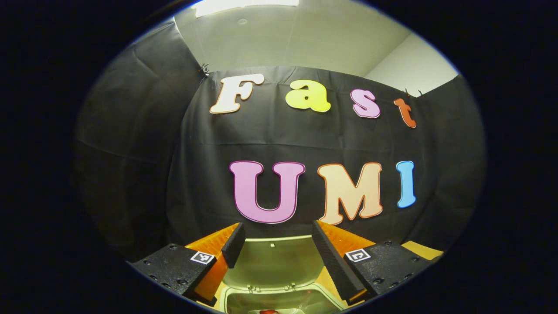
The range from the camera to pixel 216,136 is 58.9 cm.
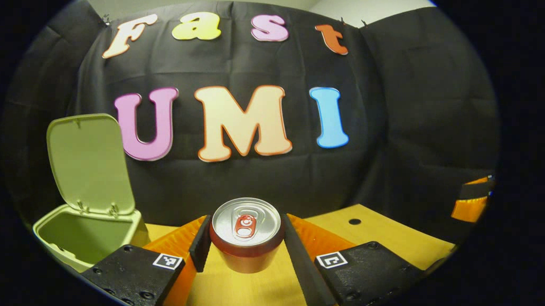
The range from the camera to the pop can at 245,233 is 11.1 cm.
